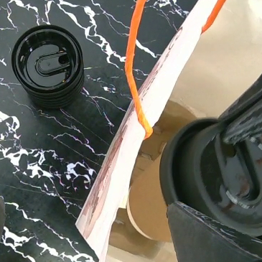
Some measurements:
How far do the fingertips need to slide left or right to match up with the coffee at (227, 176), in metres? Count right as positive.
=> +0.082
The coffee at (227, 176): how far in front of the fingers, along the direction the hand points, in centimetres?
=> 2.3
